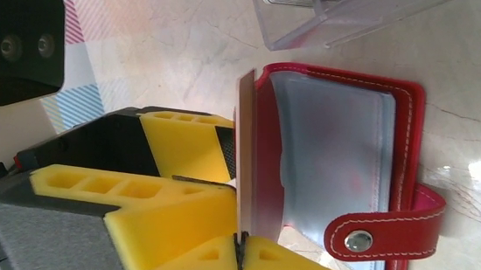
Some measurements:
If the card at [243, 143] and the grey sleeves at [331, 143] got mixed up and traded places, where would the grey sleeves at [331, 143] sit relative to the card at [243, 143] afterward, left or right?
left
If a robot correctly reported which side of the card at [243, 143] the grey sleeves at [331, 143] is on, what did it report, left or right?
right
